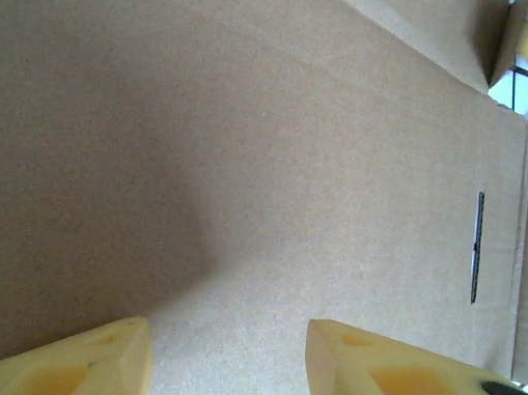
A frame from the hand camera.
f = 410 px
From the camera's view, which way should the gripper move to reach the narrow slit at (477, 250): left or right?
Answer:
right
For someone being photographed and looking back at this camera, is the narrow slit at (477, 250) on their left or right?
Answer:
left
